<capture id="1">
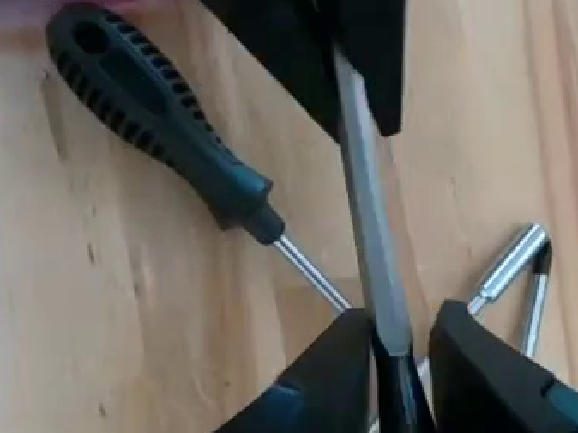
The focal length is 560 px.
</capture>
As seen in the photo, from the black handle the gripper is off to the right.
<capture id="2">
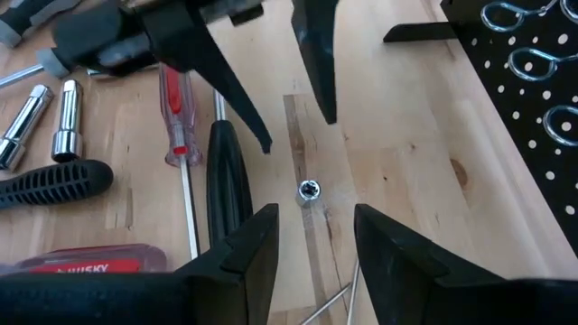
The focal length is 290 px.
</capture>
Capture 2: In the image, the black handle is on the left.
